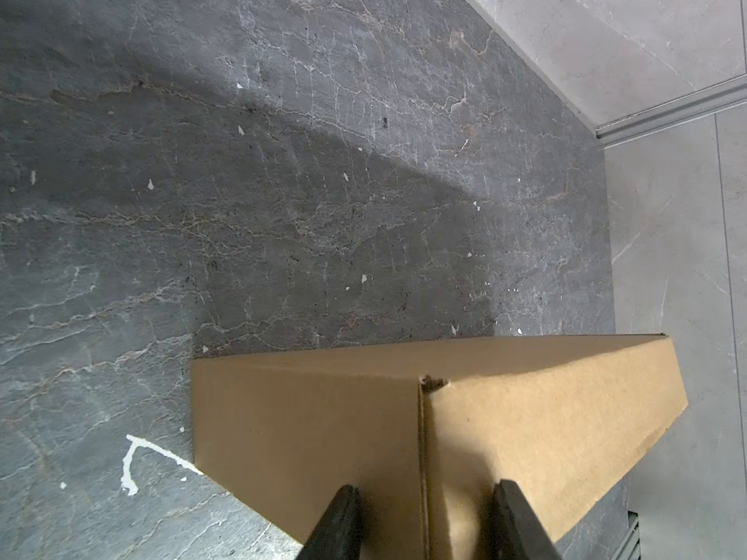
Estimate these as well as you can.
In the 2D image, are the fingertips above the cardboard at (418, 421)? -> No
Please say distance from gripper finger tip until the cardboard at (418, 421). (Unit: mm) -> Roughly 32 millimetres
